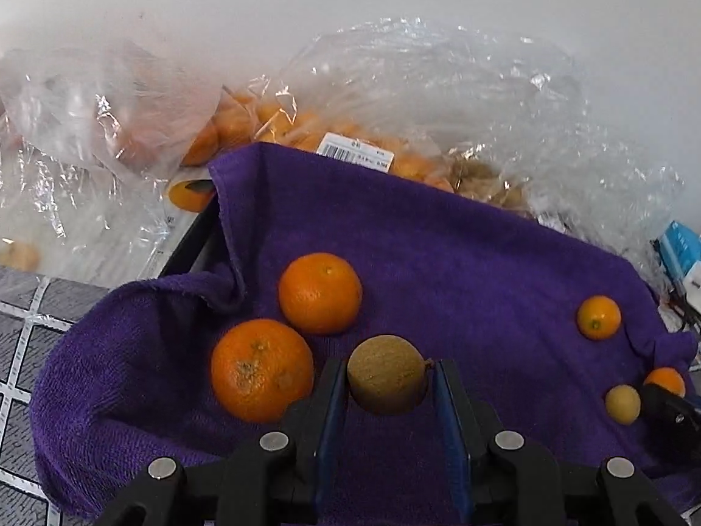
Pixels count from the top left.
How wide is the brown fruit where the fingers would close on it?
Edge to edge, the brown fruit spans 1.0 inches.

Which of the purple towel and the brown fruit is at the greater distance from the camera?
Between the purple towel and the brown fruit, the greater distance from the camera belongs to the purple towel.

